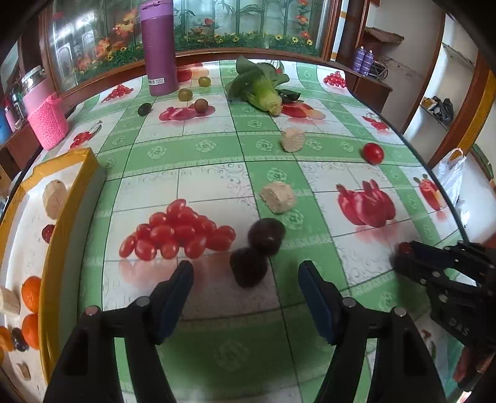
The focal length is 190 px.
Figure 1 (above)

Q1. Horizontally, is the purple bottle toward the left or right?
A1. left

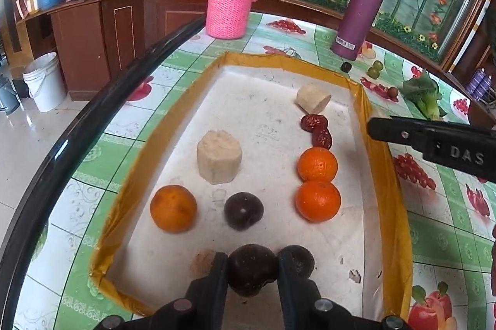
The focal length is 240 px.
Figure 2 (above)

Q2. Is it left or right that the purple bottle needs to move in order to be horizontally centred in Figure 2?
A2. left

